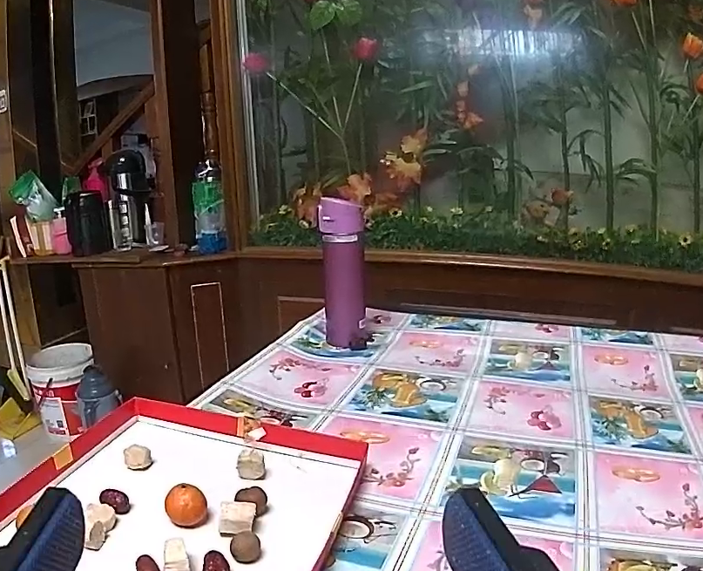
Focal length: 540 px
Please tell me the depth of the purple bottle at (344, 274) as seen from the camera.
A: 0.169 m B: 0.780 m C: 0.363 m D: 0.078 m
B: 0.780 m
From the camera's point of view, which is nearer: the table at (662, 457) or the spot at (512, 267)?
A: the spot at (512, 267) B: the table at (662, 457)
B: the table at (662, 457)
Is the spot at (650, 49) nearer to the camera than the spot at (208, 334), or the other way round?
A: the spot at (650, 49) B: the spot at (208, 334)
A: the spot at (650, 49)
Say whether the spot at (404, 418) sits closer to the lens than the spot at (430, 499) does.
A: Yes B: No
B: No
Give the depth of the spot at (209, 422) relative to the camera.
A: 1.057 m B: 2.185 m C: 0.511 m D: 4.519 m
C: 0.511 m
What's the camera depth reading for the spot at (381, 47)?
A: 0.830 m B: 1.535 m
B: 1.535 m
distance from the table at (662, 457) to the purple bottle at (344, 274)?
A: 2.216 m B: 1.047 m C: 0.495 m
C: 0.495 m
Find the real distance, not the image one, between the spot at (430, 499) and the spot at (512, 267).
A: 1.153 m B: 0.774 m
A: 1.153 m
